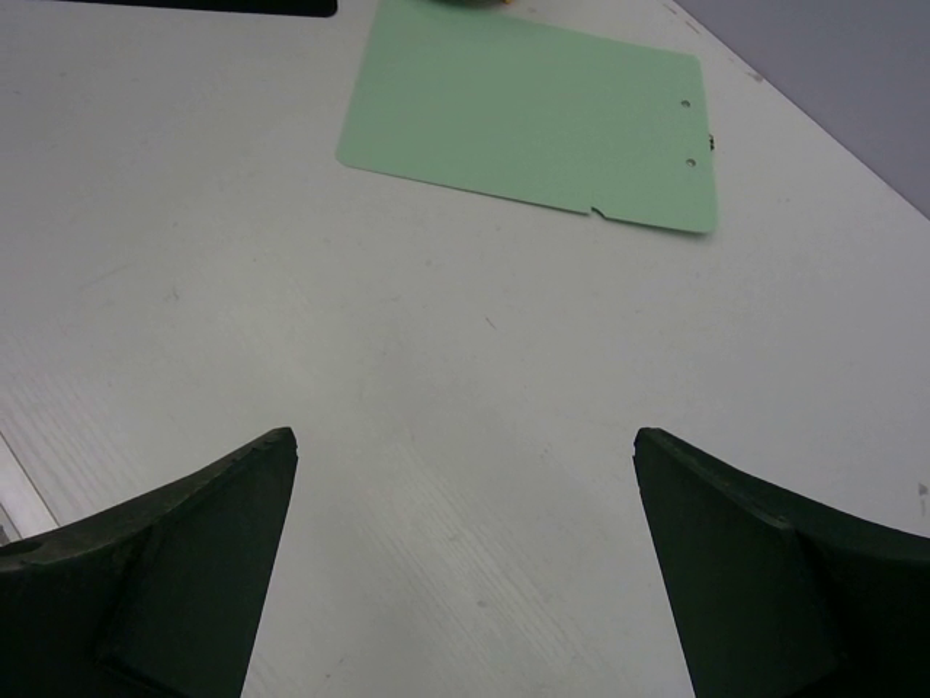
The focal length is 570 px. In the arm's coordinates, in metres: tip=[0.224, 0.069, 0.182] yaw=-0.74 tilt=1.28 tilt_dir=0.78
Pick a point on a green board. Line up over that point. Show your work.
Green board: pixel (483, 101)
Where the gripper would land: (405, 540)
Error right in the picture ~ 0.051 m
Error up in the picture ~ 0.358 m
Picture right, in the arm's axes = (cos(yaw), sin(yaw)) = (cos(-0.74), sin(-0.74)) = (0.738, -0.674)
Picture up, in the arm's axes = (-sin(yaw), cos(yaw)) = (0.674, 0.738)
Move = error right * picture right + error up * picture up = 0.051 * (0.738, -0.674) + 0.358 * (0.674, 0.738) = (0.279, 0.230) m
Target = tip + move = (0.224, 0.069) + (0.279, 0.230) = (0.503, 0.299) m
Distance to move = sqrt(0.279**2 + 0.230**2) = 0.362 m
Lined up already (within 0.02 m)? 0.362 >= 0.02, so no
